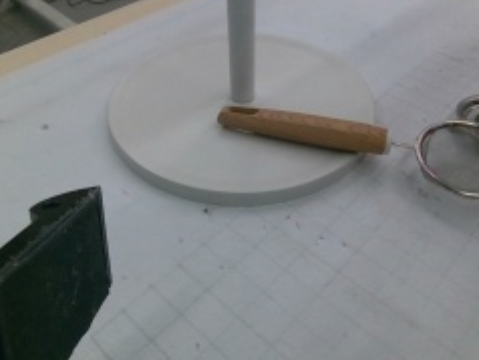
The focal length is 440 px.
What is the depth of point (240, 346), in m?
0.221
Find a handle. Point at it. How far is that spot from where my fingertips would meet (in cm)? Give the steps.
Where the fingertips would meet: pixel (297, 213), depth ≈ 11.4 cm
Handle: pixel (335, 133), depth ≈ 29.7 cm
Forward = object depth − fingertip depth = 29.7 − 11.4 = 18.3 cm
Right of the fingertips ≈ 4.1 cm
Down from the fingertips ≈ -4.2 cm
Straight-line distance = √(forward² + right² + down²) = √(18.3² + 4.1² + (-4.2)²) = 19.2 cm
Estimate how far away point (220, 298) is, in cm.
23.9
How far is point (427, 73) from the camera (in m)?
0.402
